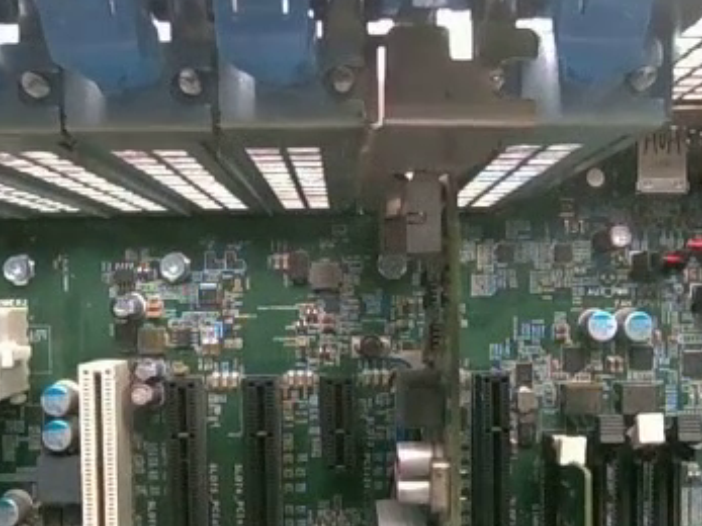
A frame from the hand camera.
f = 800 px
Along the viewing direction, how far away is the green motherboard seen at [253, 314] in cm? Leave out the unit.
21.6
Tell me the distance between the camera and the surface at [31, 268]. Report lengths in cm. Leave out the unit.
21.6
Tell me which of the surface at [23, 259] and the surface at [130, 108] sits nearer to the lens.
surface at [130, 108]
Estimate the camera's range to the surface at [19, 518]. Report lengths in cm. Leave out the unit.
20.8
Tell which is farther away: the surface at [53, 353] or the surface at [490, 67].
surface at [53, 353]
